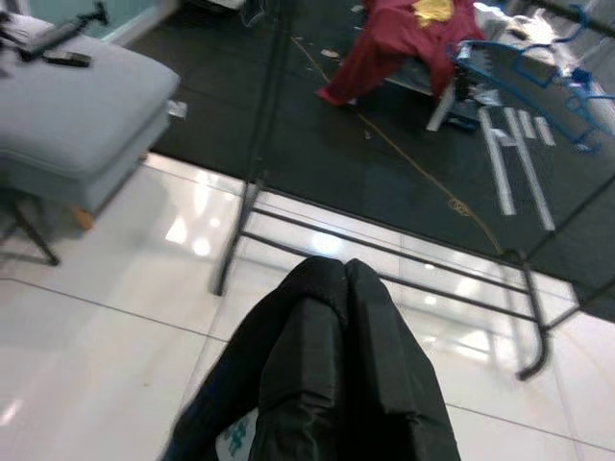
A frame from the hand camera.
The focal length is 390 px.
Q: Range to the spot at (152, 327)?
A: 97.1cm.
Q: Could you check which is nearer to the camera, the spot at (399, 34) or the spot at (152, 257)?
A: The spot at (152, 257).
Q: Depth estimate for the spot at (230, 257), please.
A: 102.7cm.
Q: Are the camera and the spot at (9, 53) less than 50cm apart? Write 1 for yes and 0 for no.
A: 0
